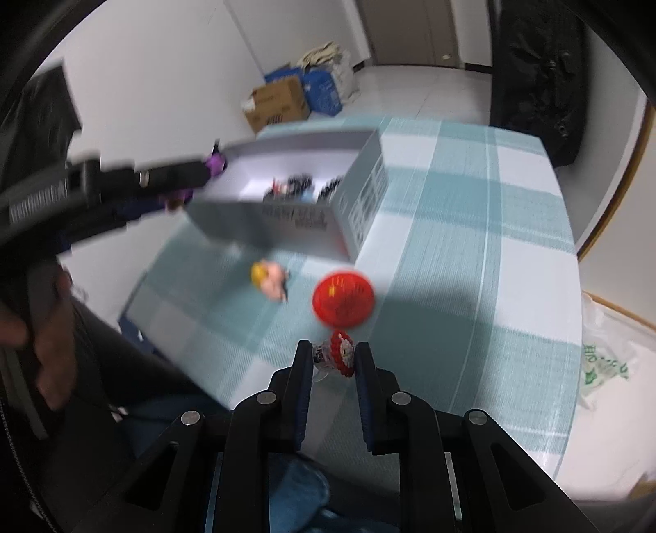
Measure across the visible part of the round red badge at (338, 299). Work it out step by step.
True size ≈ 4.2 cm
Endpoints: (312, 299), (374, 299)
Size in pixels = 374 - 312 = 62 px
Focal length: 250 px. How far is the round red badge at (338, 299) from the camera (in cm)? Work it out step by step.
Distance from the camera = focal length · true size / size in pixels = 250 · 4.2 / 62 = 16.9 cm
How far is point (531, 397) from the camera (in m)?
0.10
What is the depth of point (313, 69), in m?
1.03
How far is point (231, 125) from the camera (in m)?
0.96
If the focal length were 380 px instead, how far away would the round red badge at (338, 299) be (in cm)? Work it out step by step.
Distance from the camera = focal length · true size / size in pixels = 380 · 4.2 / 62 = 25.7 cm
